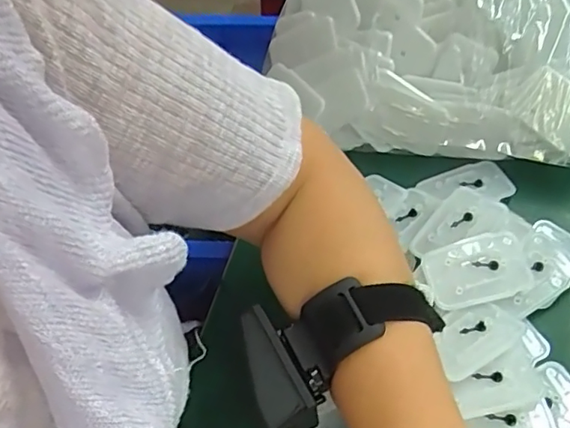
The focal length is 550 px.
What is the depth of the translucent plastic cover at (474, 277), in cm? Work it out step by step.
Edge pixels: (425, 290), (526, 262)
True span ≈ 7.0 cm
Span in pixels = √((526 − 425)² + (290 − 262)²) = 105 px
Depth = focal length × true span / span in pixels = 550 × 7.0 / 105 = 36.7 cm
